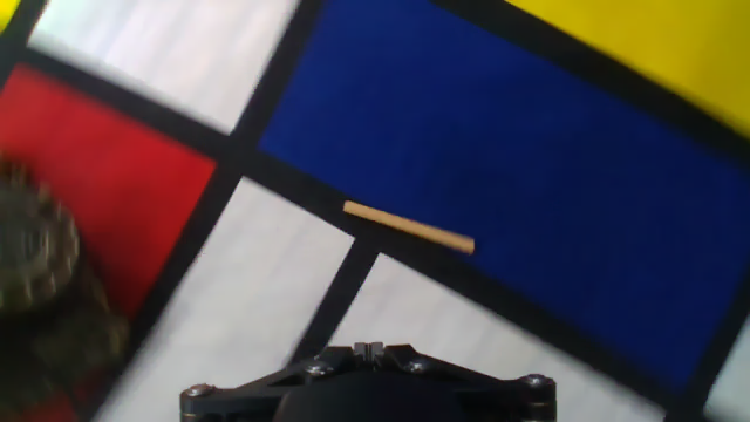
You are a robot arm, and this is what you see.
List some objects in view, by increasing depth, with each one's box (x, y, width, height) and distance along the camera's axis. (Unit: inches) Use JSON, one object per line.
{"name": "dark green round object", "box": [0, 159, 129, 262], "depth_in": 13.5}
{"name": "wooden stick", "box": [343, 200, 132, 54], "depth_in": 15.6}

